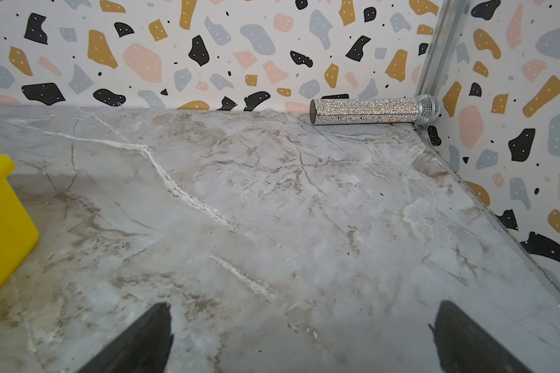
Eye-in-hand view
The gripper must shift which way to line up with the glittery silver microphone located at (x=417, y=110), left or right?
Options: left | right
right
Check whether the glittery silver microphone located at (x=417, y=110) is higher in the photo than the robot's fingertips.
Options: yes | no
yes
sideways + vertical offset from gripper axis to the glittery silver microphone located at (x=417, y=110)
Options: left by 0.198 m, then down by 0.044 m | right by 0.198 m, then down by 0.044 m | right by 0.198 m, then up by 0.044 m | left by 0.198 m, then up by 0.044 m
right by 0.198 m, then down by 0.044 m
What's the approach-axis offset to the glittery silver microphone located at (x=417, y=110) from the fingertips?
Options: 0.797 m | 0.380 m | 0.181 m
0.380 m
